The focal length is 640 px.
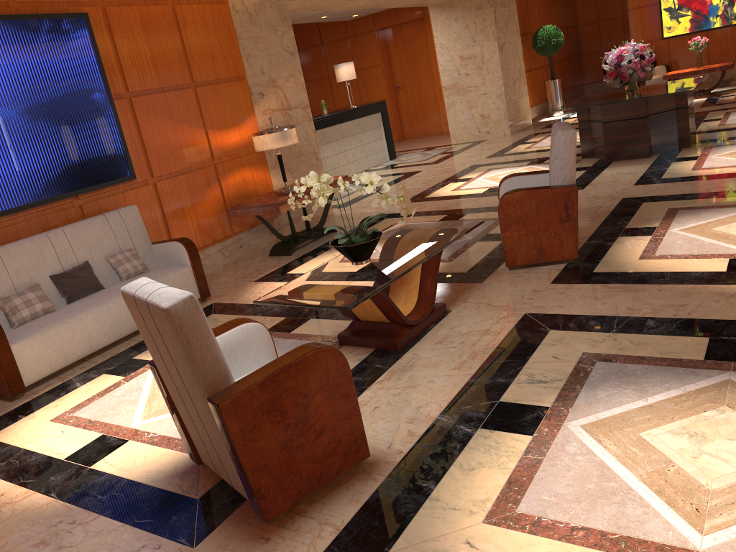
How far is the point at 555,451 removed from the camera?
99.8 inches

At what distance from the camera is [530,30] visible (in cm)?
1465

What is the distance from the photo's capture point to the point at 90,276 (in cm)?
499

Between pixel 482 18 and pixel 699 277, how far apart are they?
945 centimetres

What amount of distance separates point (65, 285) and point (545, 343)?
3553 mm

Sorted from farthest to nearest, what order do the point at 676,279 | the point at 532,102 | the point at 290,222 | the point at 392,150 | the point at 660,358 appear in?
the point at 532,102 > the point at 392,150 > the point at 290,222 > the point at 676,279 > the point at 660,358

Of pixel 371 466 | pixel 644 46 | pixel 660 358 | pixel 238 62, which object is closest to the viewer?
pixel 371 466

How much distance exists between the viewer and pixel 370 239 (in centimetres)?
389

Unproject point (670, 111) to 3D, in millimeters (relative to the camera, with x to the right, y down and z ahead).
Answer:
(3687, -1698, 7751)

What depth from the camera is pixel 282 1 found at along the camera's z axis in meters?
7.64

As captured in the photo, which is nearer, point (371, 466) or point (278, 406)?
point (278, 406)

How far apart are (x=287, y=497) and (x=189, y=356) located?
68 cm

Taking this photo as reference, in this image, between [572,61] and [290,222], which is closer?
[290,222]

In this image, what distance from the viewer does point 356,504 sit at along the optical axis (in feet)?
8.10

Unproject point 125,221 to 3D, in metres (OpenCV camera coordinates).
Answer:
(-2.07, -0.25, 5.43)

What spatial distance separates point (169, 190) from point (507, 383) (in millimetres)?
4178

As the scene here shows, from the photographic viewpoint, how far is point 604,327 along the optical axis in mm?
3518

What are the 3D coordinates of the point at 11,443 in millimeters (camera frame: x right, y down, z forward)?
(-2020, 1096, 3612)

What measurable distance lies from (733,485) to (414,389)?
1.50 metres

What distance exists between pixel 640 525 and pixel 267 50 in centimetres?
656

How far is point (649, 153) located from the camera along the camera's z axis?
7700 mm

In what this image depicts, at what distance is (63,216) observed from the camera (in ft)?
17.3

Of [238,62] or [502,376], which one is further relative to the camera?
[238,62]
